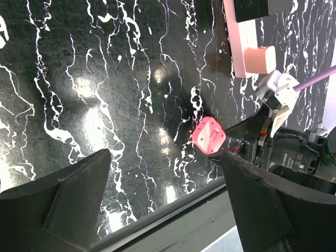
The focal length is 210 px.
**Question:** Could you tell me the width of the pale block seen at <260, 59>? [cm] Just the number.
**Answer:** 5.0

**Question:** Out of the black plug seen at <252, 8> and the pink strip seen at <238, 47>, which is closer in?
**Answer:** black plug

